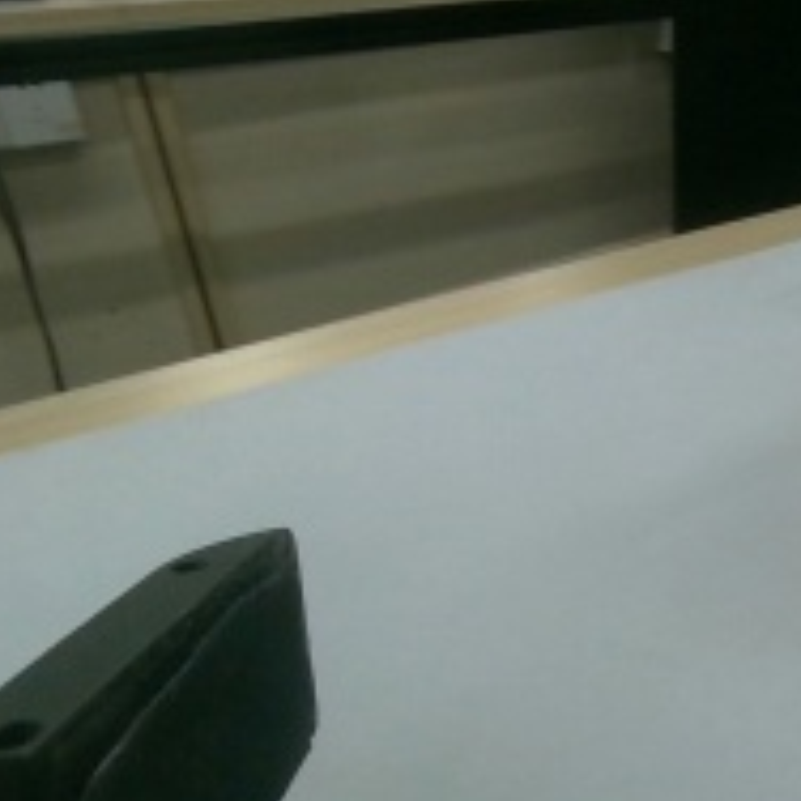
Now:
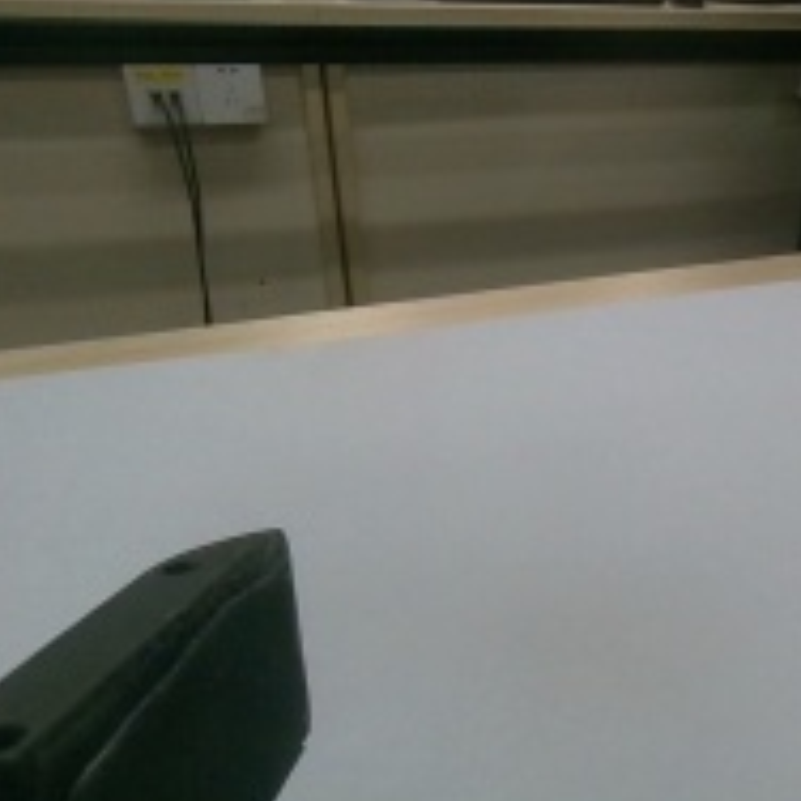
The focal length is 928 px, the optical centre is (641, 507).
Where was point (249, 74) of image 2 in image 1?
[56, 89]
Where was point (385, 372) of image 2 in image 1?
[160, 461]
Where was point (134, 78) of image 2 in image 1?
out of view
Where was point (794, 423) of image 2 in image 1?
[620, 467]
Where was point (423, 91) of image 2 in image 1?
[257, 87]
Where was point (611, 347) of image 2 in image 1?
[423, 393]
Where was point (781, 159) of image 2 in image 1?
[649, 119]
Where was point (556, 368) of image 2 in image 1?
[357, 429]
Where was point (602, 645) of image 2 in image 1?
out of view
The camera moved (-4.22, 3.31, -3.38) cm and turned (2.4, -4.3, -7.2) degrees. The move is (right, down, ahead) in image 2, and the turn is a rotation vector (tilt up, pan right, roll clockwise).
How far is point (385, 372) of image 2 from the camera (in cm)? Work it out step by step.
In image 1: (160, 461)
Lens distortion: small
With the camera's turn undone = (160, 461) rotated by (-2.4, 4.3, 7.2) degrees = (253, 447)
Shift in x = 253 - 385 = -132 px
Pixels from centre = 253 - 641 = -388 px
Depth = (focal length · move right - pixels from centre · move ahead) / shift = (928 · (-4.22) - (-388) · (-3.38)) / (-132) = (-3916.16 - 1311.44) / (-132) = -5227.6 / (-132) = 39.6 cm
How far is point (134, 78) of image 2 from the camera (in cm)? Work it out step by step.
In image 1: out of view, so can't triangulate
Depth ≈ 121.0 cm
